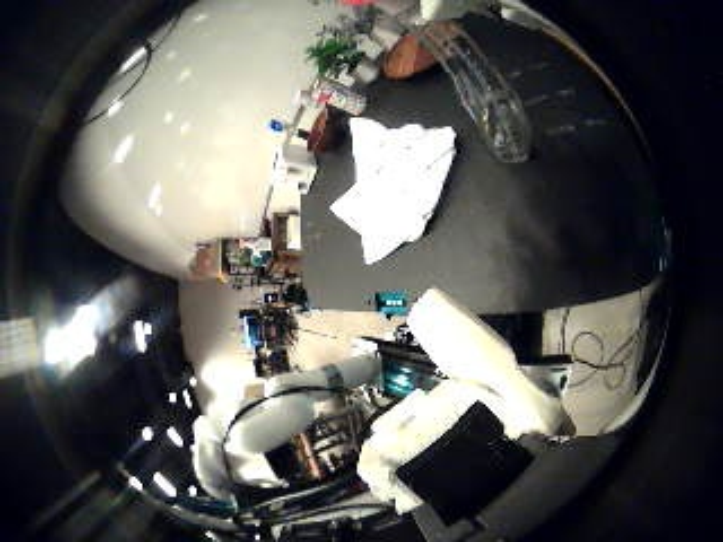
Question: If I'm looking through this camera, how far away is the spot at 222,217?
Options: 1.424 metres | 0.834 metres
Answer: 1.424 metres

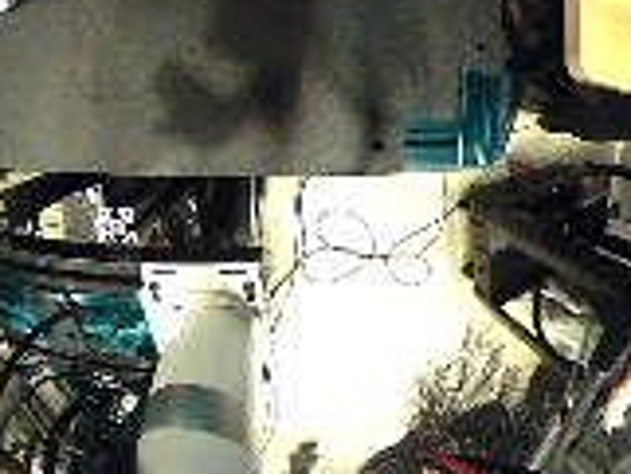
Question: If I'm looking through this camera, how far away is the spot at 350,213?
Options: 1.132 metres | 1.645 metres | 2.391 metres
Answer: 1.132 metres

